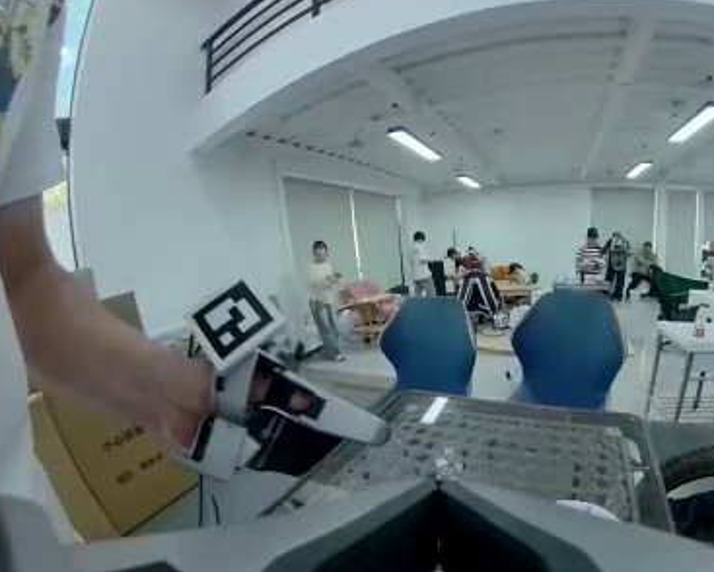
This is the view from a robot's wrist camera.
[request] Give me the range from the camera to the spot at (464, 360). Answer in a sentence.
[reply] The scene depth at the spot at (464, 360) is 107.6 cm.
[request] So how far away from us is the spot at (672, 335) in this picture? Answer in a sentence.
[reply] Relative to the camera, the spot at (672, 335) sits at a depth of 106.9 cm.
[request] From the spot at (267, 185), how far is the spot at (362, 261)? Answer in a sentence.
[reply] Taking depth into account, the spot at (267, 185) and the spot at (362, 261) are 222.6 cm apart.
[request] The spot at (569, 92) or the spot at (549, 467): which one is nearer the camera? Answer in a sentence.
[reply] For the spot at (569, 92) versus the spot at (549, 467), closer to the camera is the spot at (549, 467).
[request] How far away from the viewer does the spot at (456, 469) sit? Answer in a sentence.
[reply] Seen from the camera, the spot at (456, 469) lies at a depth of 45.2 cm.
